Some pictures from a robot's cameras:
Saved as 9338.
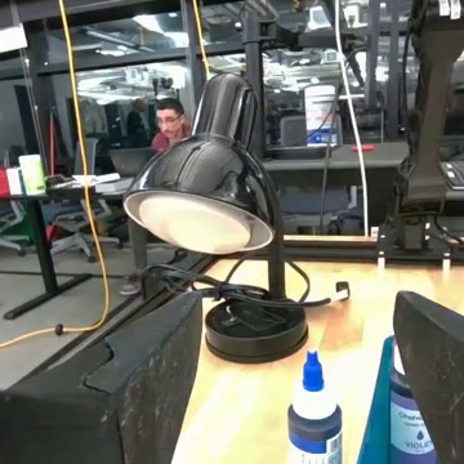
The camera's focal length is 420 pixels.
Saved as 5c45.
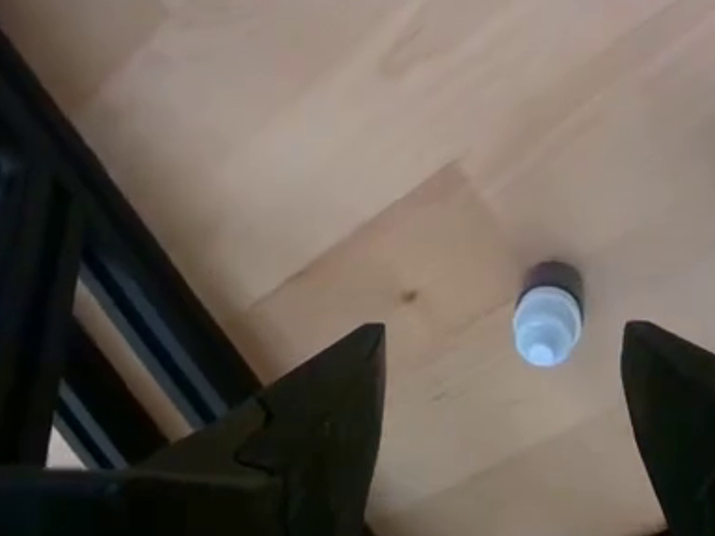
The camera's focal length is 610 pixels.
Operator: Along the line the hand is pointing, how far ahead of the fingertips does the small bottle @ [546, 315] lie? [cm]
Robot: 4.9 cm
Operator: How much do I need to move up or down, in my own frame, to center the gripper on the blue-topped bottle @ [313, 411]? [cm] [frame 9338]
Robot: 13.4 cm down
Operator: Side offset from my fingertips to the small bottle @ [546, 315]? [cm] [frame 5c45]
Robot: 2.1 cm right
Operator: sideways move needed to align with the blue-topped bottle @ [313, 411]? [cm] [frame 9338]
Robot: 2.0 cm right
